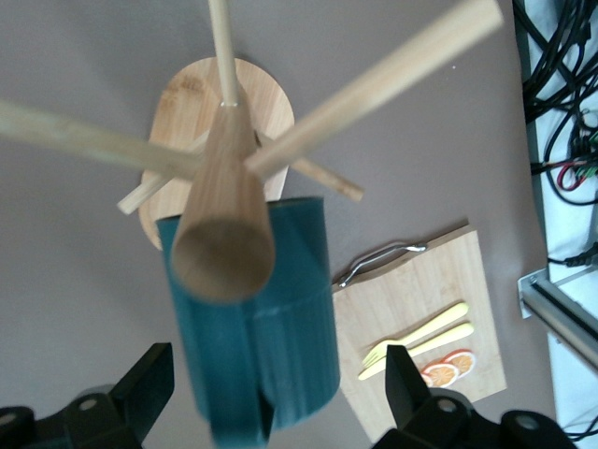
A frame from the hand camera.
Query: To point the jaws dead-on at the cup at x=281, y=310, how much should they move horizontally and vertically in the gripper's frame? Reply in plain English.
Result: Needs 0.1 in right and 1.5 in up to point at the cup at x=281, y=310.
